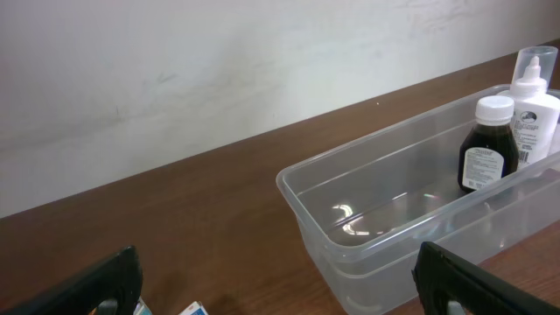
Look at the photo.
If you guide a person sharing the camera's view toward the white spray bottle at (537, 105) by clock directions, with 12 straight ahead, is it closer to 9 o'clock or 3 o'clock?
3 o'clock.

Hit the white cap at (494, 106) sideways toward the nearest side edge of the frame. Which way is that, right or left?
Right.

Turning the photo 90 degrees so its left edge becomes the bottom, would the white cap at (494, 106) be below or above the gripper?
Above.

Is a leftward sweep from the image centre the one that risks meeting the white spray bottle at (537, 105)?
No.

